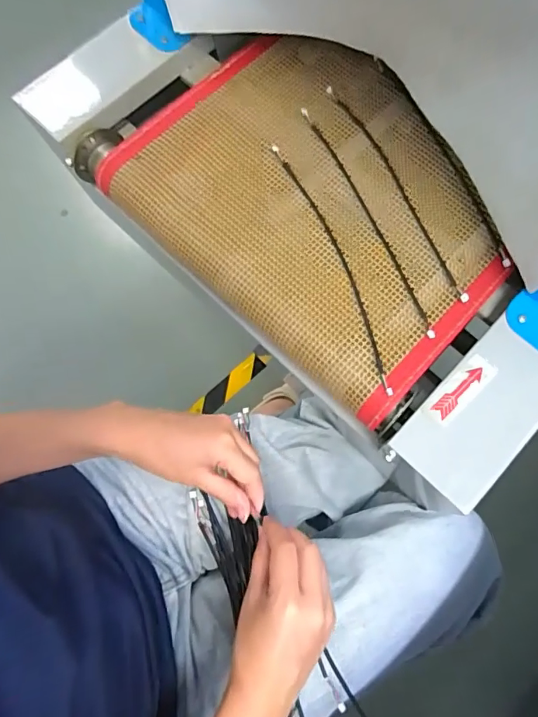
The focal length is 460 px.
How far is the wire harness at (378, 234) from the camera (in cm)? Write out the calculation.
Endpoints: (305, 108), (434, 335)
Actual span ≈ 26.1 cm
Apparent span = √((434 − 305)² + (335 − 108)²) = 261 px
Depth = focal length × actual span ÷ apparent span = 460 × 26.1 ÷ 261 = 46.0 cm
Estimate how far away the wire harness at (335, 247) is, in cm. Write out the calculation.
Endpoints: (274, 144), (391, 392)
Actual span ≈ 26.6 cm
Apparent span = √((391 − 274)² + (392 − 144)²) = 274 px
Depth = focal length × actual span ÷ apparent span = 460 × 26.6 ÷ 274 = 44.7 cm
